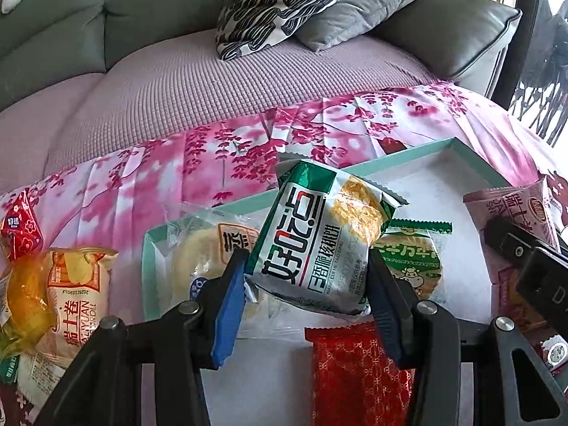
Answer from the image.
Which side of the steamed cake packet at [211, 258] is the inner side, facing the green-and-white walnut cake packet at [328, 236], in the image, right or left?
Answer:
right
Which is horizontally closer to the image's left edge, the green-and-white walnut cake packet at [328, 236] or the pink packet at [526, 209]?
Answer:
the green-and-white walnut cake packet
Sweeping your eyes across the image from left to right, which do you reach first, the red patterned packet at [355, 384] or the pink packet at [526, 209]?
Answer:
the red patterned packet
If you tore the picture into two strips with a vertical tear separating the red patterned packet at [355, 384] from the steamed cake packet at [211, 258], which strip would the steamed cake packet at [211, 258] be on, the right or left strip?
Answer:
left
